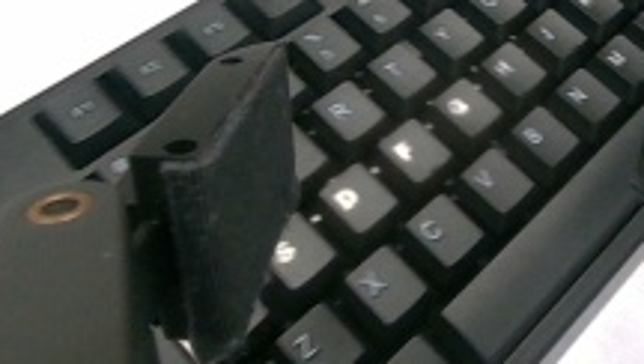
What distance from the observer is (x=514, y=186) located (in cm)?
15.1

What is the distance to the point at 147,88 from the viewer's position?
162 mm

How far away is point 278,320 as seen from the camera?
0.466ft

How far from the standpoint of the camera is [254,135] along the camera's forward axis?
0.095 meters

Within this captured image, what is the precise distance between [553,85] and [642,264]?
0.176 feet

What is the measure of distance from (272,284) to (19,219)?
71 millimetres

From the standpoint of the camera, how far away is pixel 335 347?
0.445 ft

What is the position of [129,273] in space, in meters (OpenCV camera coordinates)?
(-0.019, 0.009, 0.071)

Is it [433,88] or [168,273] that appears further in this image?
[433,88]

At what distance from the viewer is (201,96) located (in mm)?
94

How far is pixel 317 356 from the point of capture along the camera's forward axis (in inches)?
5.30

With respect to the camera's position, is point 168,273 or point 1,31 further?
point 1,31

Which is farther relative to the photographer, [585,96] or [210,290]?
[585,96]

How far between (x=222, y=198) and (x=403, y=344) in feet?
0.236

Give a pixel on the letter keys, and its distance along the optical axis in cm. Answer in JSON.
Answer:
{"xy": [451, 114], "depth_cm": 15.9}

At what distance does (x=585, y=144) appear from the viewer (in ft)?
0.525

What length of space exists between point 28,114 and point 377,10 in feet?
0.292

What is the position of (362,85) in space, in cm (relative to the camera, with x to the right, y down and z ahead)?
(1.1, -2.5, 16.8)
